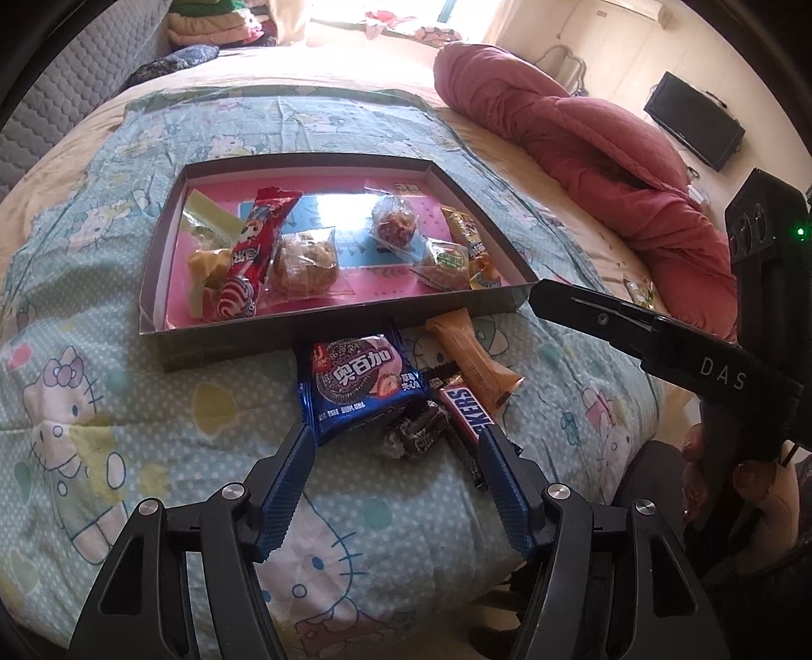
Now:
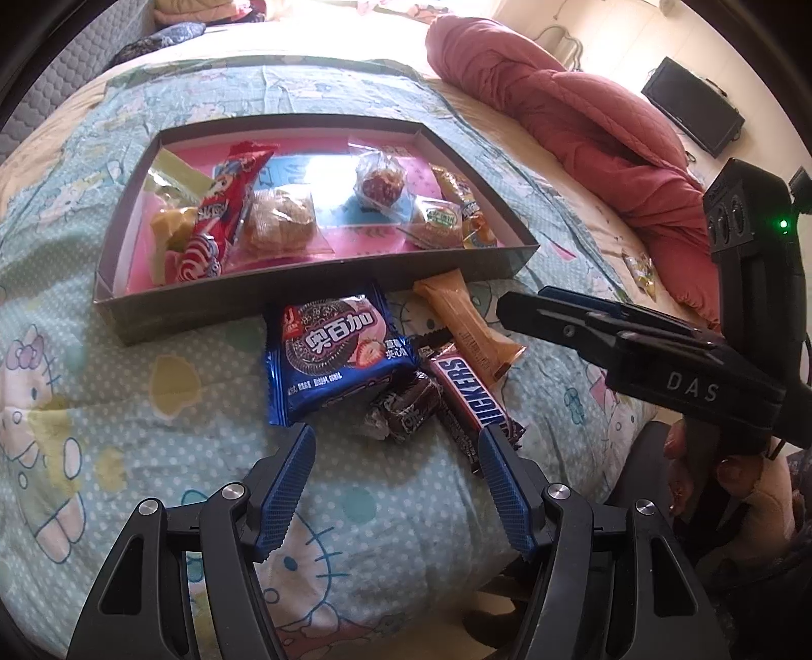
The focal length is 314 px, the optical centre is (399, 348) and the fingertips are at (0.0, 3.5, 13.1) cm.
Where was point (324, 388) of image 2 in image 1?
[349, 415]
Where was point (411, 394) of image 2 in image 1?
[423, 420]
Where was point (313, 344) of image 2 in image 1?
[340, 377]
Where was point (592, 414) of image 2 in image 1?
[587, 436]
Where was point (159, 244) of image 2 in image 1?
[196, 282]
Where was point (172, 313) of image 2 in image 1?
[211, 346]
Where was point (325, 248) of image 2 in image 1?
[347, 290]
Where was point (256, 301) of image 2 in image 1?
[286, 337]
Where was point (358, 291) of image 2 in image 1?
[376, 329]
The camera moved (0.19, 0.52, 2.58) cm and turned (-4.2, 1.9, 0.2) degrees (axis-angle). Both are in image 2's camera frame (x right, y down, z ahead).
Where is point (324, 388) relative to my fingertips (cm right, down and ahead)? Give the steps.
Match in image 1: (349, 415)
Lens distortion: too large to triangulate
Depth ≈ 13.0 cm
Right of the camera = (x − centre x) × depth / focal length = (324 − 399) × 13.0 / 314 = -3.1 cm
Down from the camera = (y − centre y) × depth / focal length = (388 − 348) × 13.0 / 314 = 1.7 cm
Offset = (right, down, depth) − fingertips = (-3.1, 1.7, 13.0) − (0.0, 3.5, 13.1) = (-3.1, -1.8, -0.1) cm
Between the fingers? maybe
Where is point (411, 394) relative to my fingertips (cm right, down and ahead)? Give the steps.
Match in image 1: (423, 420)
Lens distortion: small
Without the rotation = (423, 420) rotated by (4.2, -1.9, -0.2) degrees = (412, 396)
Parallax in y = 396 − 394 = 2 px, too small to triangulate
Depth ≈ 14.8 cm
Right of the camera = (x − centre x) × depth / focal length = (411 − 399) × 14.8 / 314 = 0.6 cm
Down from the camera = (y − centre y) × depth / focal length = (394 − 348) × 14.8 / 314 = 2.2 cm
Offset = (right, down, depth) − fingertips = (0.6, 2.2, 14.8) − (0.0, 3.5, 13.1) = (0.6, -1.3, 1.7) cm
Between the fingers? no
